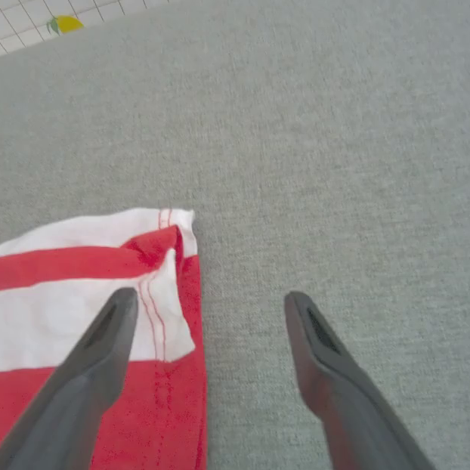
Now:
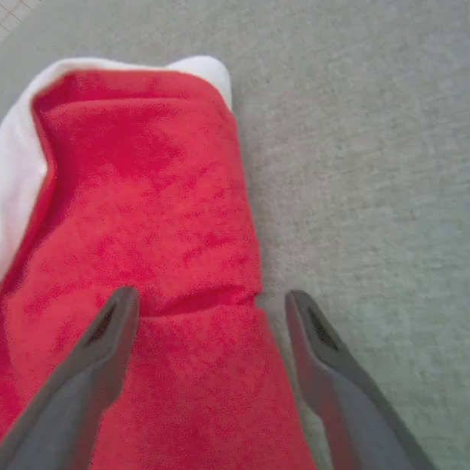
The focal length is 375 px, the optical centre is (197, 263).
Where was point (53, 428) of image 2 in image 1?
on the gripper
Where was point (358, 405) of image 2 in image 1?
on the gripper
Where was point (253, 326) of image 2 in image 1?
out of view
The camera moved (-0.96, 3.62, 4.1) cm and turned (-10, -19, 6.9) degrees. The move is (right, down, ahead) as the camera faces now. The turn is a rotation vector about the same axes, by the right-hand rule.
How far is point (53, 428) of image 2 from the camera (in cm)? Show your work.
In image 1: it moves with the camera, so can't triangulate
Depth ≈ 6.6 cm
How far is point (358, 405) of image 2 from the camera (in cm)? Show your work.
In image 1: it moves with the camera, so can't triangulate
Depth ≈ 7.2 cm
